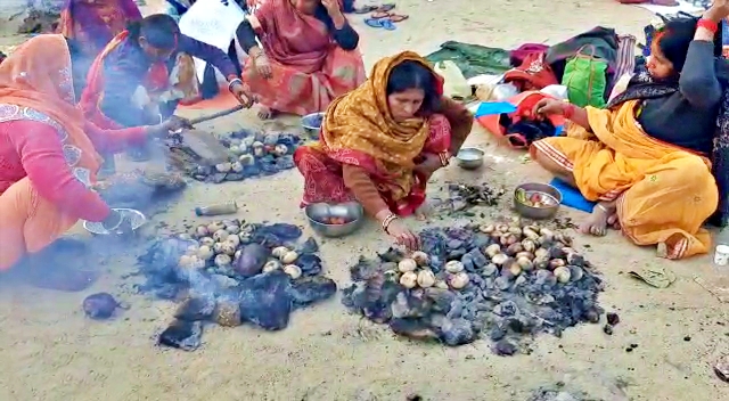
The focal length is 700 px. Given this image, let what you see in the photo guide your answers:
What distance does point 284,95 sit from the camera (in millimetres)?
5676

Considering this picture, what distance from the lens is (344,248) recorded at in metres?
3.84

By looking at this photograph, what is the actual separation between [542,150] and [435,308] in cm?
184

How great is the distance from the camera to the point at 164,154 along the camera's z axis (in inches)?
192

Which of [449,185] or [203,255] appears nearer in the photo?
[203,255]

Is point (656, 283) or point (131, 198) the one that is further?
point (131, 198)

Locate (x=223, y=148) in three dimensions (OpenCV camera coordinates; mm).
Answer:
(-993, -366, 4934)

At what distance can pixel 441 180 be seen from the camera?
4.68 meters

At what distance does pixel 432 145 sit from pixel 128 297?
1859 millimetres

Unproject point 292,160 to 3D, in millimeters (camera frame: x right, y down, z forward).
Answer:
(-509, -284, 4914)

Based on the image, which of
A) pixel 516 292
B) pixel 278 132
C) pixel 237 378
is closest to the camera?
pixel 237 378

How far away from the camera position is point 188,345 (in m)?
3.04

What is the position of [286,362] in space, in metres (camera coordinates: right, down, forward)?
(-0.33, 0.69, 2.97)

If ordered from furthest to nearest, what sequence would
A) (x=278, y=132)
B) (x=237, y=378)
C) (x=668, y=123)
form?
1. (x=278, y=132)
2. (x=668, y=123)
3. (x=237, y=378)

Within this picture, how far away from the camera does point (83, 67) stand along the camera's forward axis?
4.98 metres

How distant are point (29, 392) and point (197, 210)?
5.23 feet

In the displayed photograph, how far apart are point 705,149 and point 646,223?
1.93 ft

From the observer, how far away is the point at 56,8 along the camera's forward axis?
337 inches

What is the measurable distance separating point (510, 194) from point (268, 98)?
226 cm

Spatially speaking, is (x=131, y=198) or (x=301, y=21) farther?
(x=301, y=21)

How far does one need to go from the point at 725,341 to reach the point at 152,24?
3.68 meters

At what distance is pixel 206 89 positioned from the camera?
6117 millimetres

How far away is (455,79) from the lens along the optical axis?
20.0ft
